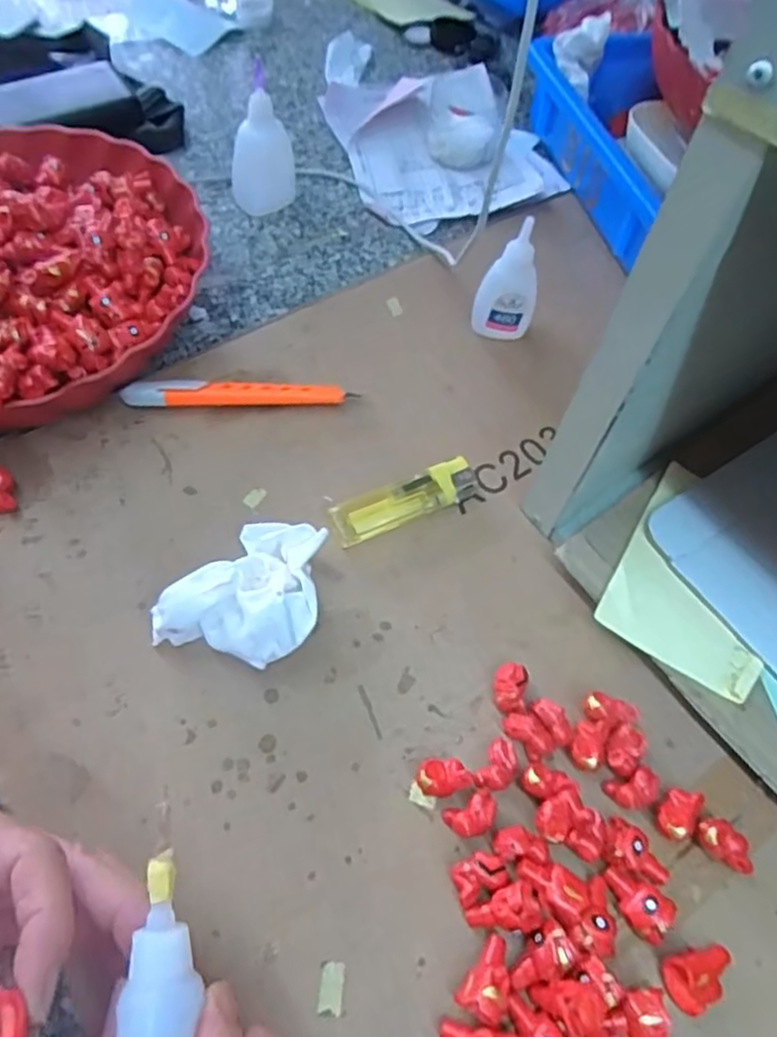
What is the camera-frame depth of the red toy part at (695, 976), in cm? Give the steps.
Edge pixels: (695, 947), (695, 1017)
Actual size across the line of sight ≈ 2.5 cm
Size in pixels = 1017 − 947 = 70 px
Focal length ≈ 710 px
Depth = focal length × actual size / size in pixels = 710 × 2.5 / 70 = 25.4 cm
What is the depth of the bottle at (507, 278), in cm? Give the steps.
Edge pixels: (528, 216), (497, 340)
Actual size across the line of sight ≈ 7.5 cm
Size in pixels = √((528 − 497)² + (340 − 216)²) = 128 px
Depth = focal length × actual size / size in pixels = 710 × 7.5 / 128 = 41.6 cm
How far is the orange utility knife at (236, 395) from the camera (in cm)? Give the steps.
Edge pixels: (119, 392), (353, 394)
Actual size across the line of sight ≈ 13.2 cm
Size in pixels = √((353 − 119)² + (394 − 392)²) = 234 px
Depth = focal length × actual size / size in pixels = 710 × 13.2 / 234 = 40.1 cm
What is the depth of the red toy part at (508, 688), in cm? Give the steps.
Edge pixels: (513, 662), (506, 715)
Actual size across the line of sight ≈ 2.4 cm
Size in pixels = √((513 − 506)² + (715 − 662)²) = 53 px
Depth = focal length × actual size / size in pixels = 710 × 2.4 / 53 = 32.2 cm
